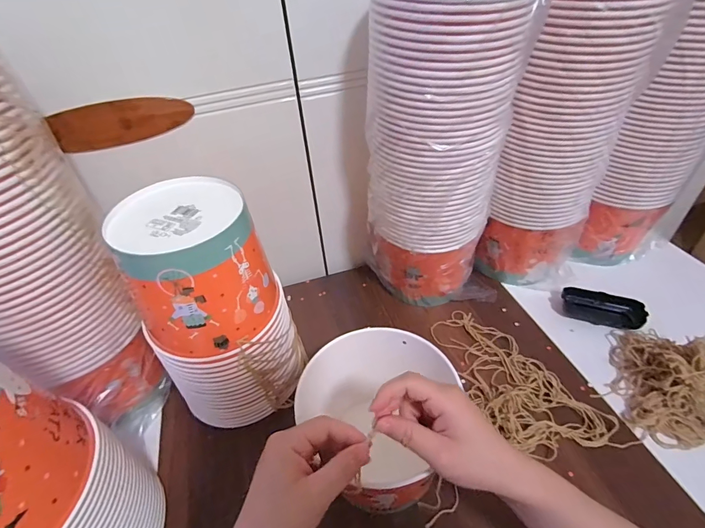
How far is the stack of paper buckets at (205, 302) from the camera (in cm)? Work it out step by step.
Edge pixels: (156, 184), (257, 422)
Physical span ≈ 30.7 cm
Apparent span = sqrt((257 - 156)^2 + (422 - 184)^2) = 259 px
Focal length ≈ 380 px
Depth = focal length * physical span / apparent span = 380 * 30.7 / 259 = 45.0 cm
